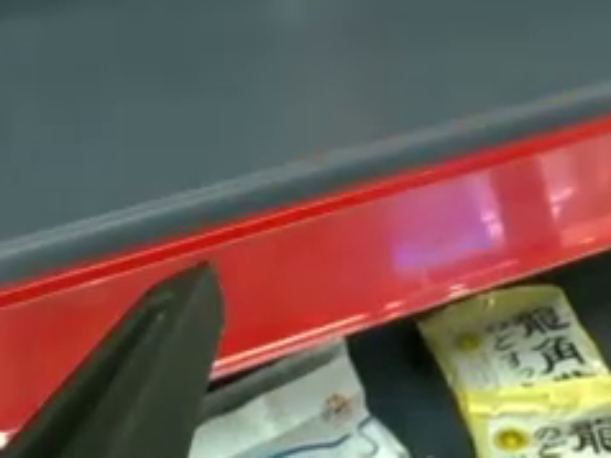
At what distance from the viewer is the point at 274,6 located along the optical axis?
0.32 meters

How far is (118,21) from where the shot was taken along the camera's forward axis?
327 millimetres

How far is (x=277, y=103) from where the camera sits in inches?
10.58

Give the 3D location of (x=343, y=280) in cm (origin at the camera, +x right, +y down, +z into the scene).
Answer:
(1.2, 1.5, 24.5)

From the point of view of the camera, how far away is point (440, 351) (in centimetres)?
68.5

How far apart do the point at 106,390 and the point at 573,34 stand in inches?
8.58

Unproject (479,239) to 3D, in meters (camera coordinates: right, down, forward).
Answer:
(0.052, 0.003, 0.249)

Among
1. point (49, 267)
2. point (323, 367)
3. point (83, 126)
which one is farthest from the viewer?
point (323, 367)

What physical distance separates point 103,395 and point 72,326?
135mm

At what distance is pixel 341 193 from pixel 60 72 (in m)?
0.11

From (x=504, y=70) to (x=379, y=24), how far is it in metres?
0.06

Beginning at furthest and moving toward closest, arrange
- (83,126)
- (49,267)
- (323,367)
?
(323,367), (83,126), (49,267)

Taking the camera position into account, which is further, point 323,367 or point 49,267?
point 323,367

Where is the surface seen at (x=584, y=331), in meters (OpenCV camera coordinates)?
(0.232, 0.084, 0.671)

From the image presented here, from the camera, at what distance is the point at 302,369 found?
2.088 feet

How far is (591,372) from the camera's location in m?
0.64

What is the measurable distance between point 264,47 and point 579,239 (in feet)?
0.40

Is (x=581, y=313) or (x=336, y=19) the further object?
(x=581, y=313)

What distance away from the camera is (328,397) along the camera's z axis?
24.53 inches

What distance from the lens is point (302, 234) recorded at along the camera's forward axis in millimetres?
239

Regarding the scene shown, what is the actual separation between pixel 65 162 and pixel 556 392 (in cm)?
47.2

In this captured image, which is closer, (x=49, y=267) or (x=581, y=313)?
(x=49, y=267)

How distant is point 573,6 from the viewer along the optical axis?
287mm
